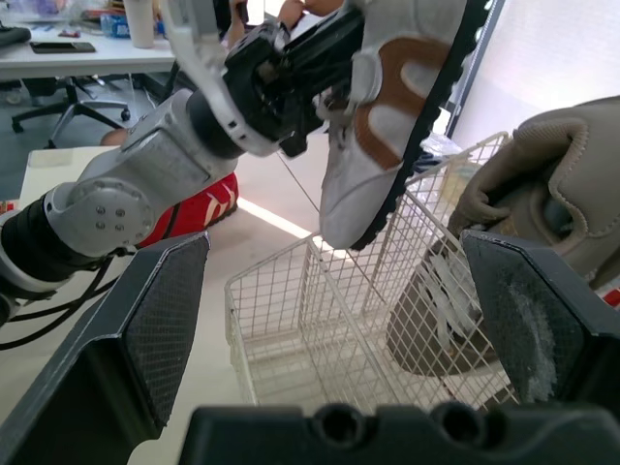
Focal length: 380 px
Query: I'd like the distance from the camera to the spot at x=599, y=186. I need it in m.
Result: roughly 0.141 metres
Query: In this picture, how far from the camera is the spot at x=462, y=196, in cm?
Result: roughly 21.1 centimetres
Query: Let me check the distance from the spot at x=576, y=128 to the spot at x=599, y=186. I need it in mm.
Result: roughly 25 millimetres
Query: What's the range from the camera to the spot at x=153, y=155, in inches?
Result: roughly 8.6 inches
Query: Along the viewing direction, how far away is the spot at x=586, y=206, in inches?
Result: roughly 5.7 inches
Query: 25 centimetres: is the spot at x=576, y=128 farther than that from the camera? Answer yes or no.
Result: no
